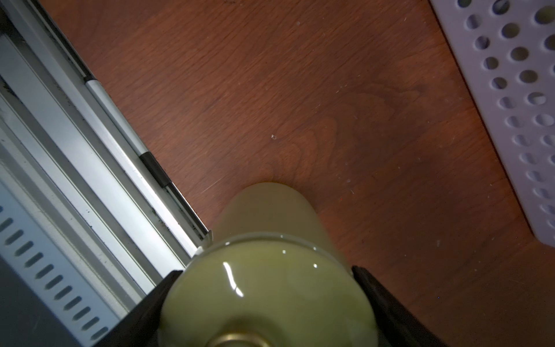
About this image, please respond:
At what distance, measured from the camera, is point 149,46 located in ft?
0.467

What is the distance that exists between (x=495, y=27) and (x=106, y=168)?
0.280 meters

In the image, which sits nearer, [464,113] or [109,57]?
[109,57]

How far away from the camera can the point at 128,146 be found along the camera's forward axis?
150 mm

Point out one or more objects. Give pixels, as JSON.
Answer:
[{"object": "basket", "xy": [510, 90]}]

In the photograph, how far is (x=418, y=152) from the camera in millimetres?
164

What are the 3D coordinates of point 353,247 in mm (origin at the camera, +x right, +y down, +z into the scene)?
(74, 63, 170)

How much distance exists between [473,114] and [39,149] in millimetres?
341

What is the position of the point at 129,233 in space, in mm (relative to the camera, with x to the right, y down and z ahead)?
(-110, 46, 155)

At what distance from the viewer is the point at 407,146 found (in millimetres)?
163

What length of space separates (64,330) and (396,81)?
0.331 meters

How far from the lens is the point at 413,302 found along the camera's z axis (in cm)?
18.0

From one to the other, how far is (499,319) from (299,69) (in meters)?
0.289

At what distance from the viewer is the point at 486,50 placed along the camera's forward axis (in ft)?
0.436

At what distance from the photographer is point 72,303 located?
0.520 feet

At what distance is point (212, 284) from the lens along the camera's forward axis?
63mm
